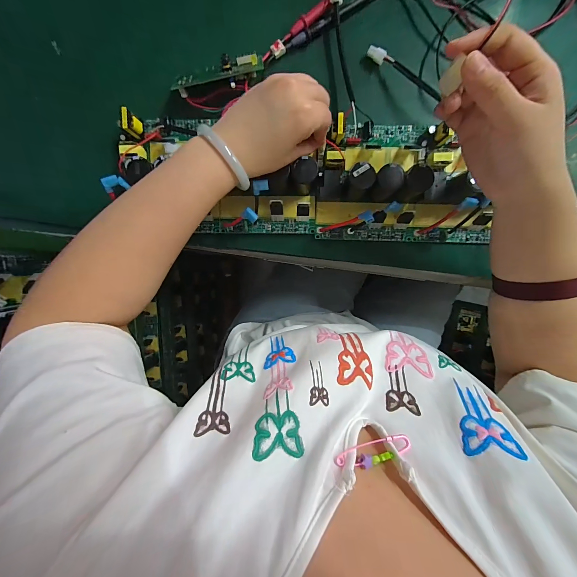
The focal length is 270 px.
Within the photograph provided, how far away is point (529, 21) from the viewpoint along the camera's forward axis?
0.314 metres

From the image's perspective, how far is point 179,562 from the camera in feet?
0.448

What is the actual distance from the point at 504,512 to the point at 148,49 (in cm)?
56.7

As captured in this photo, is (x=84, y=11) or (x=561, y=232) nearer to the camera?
(x=561, y=232)

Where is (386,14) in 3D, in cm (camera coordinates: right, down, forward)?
(11.5, -32.0, 31.9)

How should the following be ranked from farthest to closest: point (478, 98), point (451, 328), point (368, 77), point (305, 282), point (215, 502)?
1. point (451, 328)
2. point (305, 282)
3. point (368, 77)
4. point (478, 98)
5. point (215, 502)

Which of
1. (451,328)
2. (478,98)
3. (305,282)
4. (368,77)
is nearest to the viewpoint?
(478,98)

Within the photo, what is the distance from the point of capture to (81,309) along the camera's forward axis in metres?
0.234

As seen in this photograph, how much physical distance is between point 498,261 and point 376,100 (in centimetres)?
23.5

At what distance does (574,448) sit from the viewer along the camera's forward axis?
210 mm

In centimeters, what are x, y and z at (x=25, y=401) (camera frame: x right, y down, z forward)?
(-16.7, 7.1, 17.3)

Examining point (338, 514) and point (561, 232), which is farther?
point (561, 232)

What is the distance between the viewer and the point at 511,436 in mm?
206

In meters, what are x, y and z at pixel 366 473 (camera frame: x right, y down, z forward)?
(0.054, 0.128, 0.189)

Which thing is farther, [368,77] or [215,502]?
[368,77]

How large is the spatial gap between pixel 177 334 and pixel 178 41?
22.08 inches

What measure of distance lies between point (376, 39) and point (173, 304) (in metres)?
0.622

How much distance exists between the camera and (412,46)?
0.320 meters

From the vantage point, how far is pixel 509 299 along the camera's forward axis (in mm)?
280

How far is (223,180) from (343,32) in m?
0.253

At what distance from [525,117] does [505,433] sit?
9.11 inches

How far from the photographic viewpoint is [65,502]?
14.1cm

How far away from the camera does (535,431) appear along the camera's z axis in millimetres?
228
